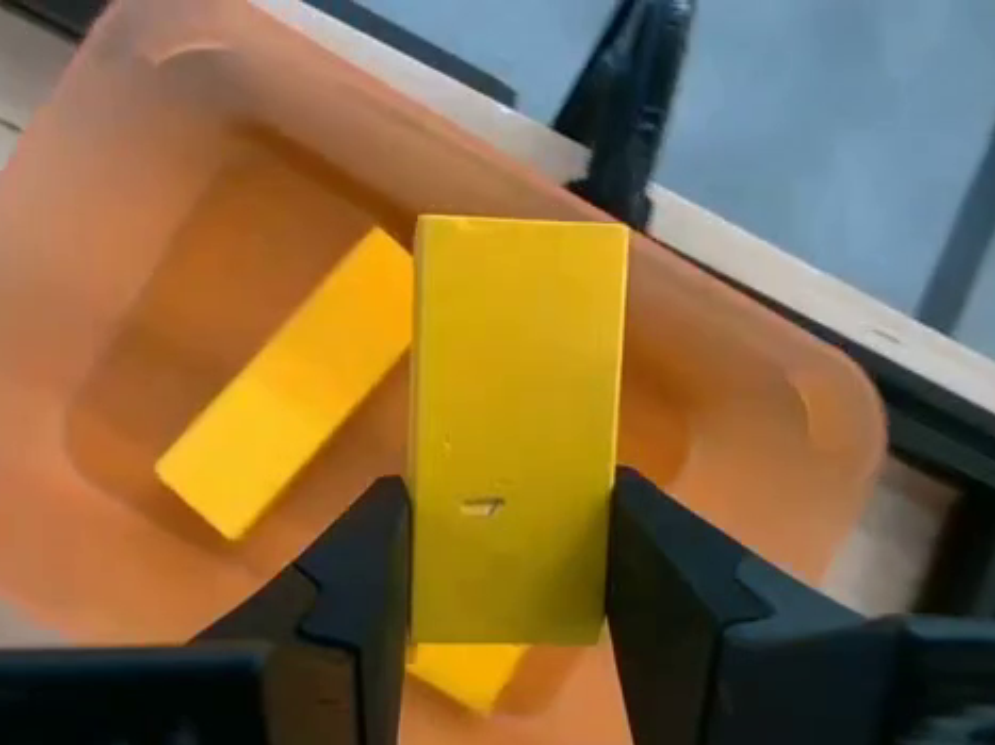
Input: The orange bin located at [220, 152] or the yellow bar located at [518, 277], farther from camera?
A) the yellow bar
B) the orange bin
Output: B)
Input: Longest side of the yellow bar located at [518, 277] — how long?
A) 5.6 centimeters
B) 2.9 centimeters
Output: A)
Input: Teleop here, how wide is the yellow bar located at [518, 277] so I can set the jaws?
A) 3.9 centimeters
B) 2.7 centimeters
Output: B)
